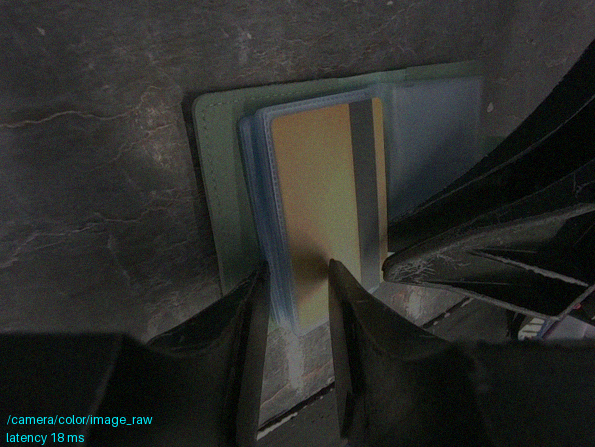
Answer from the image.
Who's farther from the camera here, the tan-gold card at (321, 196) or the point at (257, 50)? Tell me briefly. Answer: The tan-gold card at (321, 196) is deeper.
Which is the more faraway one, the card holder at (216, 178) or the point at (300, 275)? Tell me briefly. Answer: Probably the point at (300, 275).
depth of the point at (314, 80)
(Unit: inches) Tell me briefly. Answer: Approximately 5.5 inches.
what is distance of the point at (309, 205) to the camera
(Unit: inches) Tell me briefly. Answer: Maybe 5.6 inches.
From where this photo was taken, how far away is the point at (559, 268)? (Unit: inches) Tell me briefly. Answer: Its depth is about 5.8 inches.
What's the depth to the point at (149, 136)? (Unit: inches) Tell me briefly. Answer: Depth: 4.4 inches.
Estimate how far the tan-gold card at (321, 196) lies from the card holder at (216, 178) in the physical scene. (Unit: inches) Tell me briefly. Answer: It comes to 1.6 inches.
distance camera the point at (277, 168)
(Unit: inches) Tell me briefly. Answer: Its depth is about 5.1 inches.
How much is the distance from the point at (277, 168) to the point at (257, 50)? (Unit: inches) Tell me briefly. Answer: They're about 1.6 inches apart.
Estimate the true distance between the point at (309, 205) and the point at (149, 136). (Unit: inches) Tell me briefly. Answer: They're about 2.4 inches apart.
